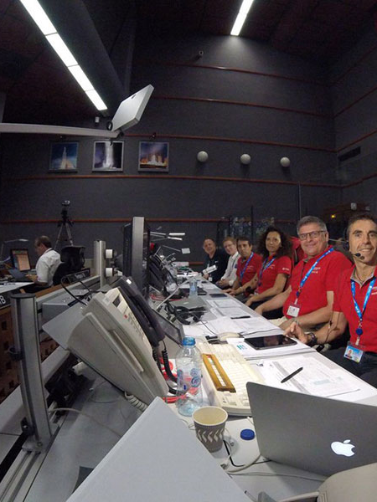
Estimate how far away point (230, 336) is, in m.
1.57
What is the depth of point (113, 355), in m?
0.74
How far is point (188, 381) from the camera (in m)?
0.96
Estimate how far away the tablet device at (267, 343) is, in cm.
145.7
